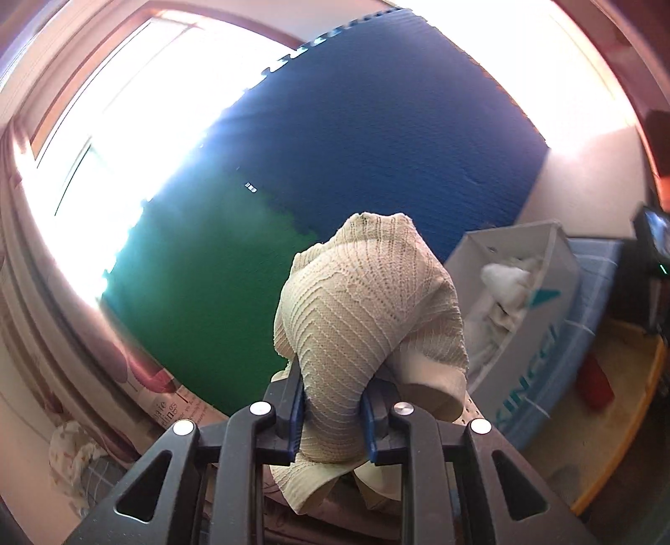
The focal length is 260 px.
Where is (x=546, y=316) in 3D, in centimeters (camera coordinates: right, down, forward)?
(27.1, 3.4, 24.4)

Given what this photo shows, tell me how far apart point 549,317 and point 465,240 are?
0.844ft

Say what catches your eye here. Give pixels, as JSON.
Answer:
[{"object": "box", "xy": [523, 302]}]

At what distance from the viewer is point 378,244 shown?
0.101 metres

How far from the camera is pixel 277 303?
2.084ft

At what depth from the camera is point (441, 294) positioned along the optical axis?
0.338 ft

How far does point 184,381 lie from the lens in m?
0.625

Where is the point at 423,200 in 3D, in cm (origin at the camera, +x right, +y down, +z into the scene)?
(25.3, -24.9, 66.4)

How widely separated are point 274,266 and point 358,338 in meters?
0.559

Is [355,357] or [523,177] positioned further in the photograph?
[523,177]

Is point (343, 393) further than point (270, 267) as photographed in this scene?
No

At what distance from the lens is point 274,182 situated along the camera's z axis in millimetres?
577

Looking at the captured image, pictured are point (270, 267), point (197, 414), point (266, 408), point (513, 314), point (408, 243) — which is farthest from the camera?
point (270, 267)

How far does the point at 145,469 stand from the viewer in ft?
0.139

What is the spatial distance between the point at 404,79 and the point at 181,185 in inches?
28.64

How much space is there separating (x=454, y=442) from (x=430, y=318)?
0.182 ft

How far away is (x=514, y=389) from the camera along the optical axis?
246 millimetres

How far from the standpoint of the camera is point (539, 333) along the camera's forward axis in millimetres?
244
